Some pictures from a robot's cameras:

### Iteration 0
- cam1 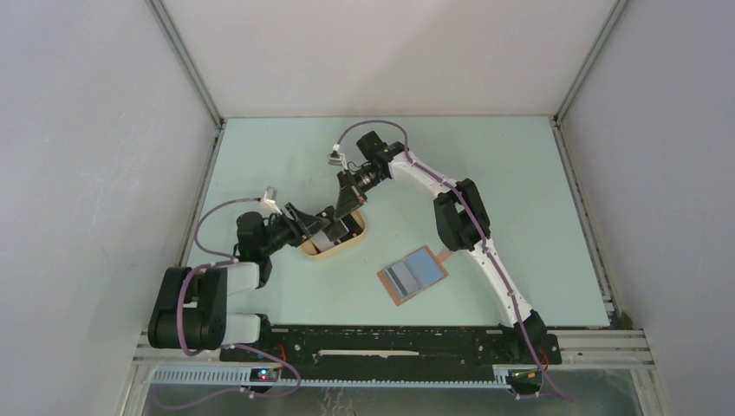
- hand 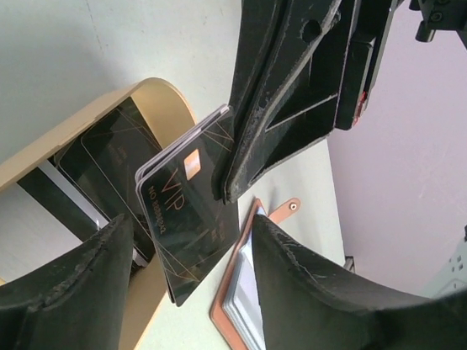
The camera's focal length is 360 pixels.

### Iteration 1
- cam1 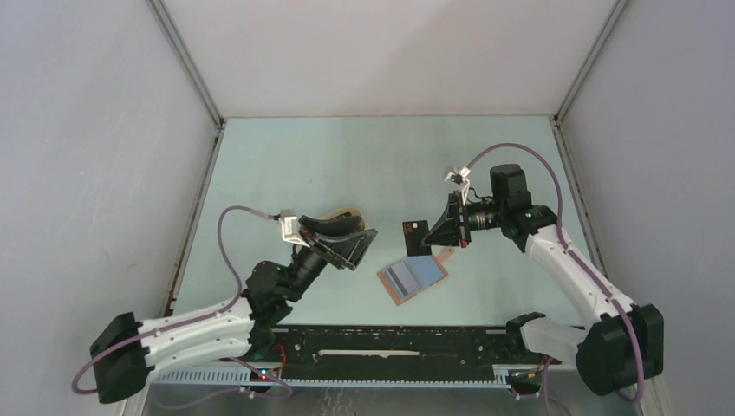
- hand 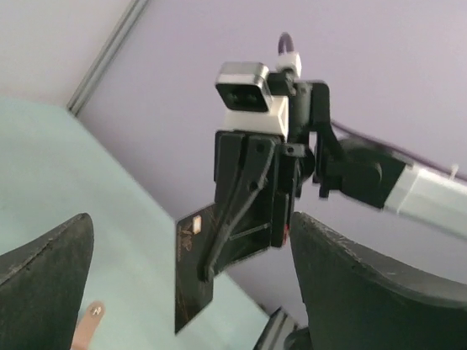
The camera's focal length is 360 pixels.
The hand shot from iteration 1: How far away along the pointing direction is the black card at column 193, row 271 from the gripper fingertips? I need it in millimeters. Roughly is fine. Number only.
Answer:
32
